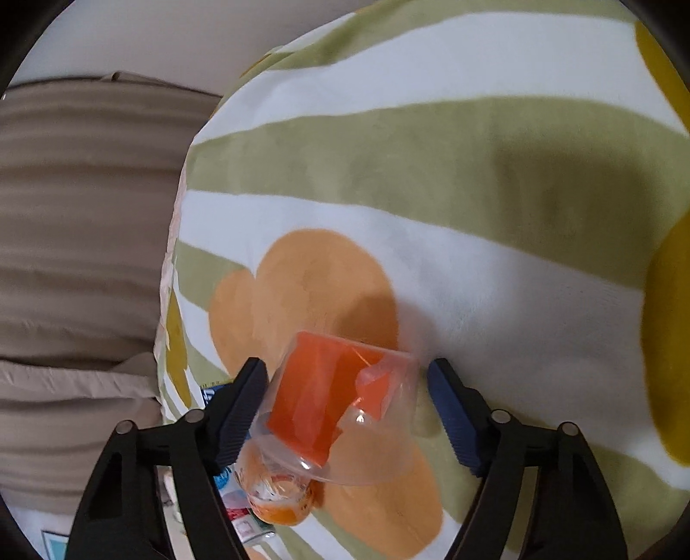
Which is nearer in depth, the spot at pixel <264, 175> or the spot at pixel <206, 254>?
The spot at pixel <264, 175> sits closer.
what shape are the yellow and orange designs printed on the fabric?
rounded, like flower petals
Depth to the spot at pixel <550, 159>, please. I need it in centimetres.
It's 6.8 centimeters away.
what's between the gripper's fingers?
a clear, see-through plastic container with an orange patch is between them.
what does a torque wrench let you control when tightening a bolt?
how much twisting force is applied
What's the depth to the orange label at <337, 405> (centimetres)?
9.2 centimeters, roughly.
How much extra depth does the spot at pixel <308, 131> have over the spot at pixel <343, 440> (centimetres)?
6.4 centimeters more distance.
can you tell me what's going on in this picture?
a black two-fingered gripper is around a clear plastic container with something orange on it, above a green and white striped cover with flower shapes, with a few other small items nearby.
